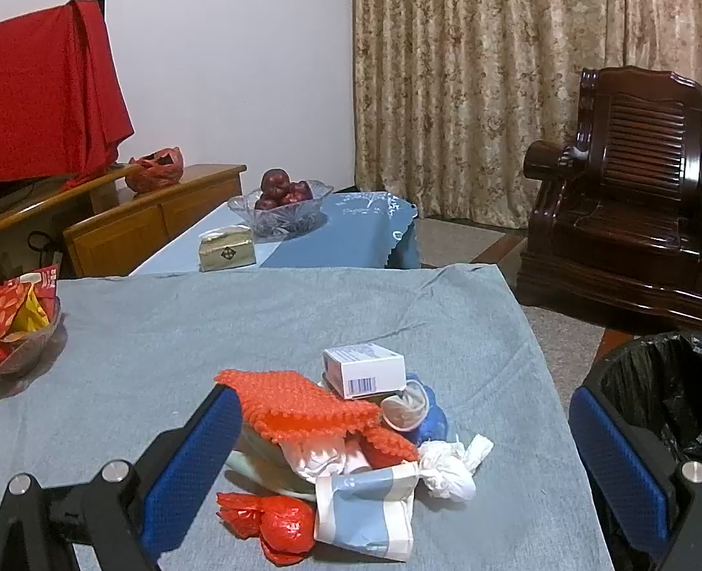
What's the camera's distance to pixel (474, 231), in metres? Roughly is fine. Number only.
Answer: 2.26
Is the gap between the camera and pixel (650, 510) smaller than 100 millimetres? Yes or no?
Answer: yes
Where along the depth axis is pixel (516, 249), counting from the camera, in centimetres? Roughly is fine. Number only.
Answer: 197
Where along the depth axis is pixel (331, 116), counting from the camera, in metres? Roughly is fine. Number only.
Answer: 2.49
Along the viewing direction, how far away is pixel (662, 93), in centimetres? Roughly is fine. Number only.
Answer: 125
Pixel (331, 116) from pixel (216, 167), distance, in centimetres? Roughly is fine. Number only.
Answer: 111
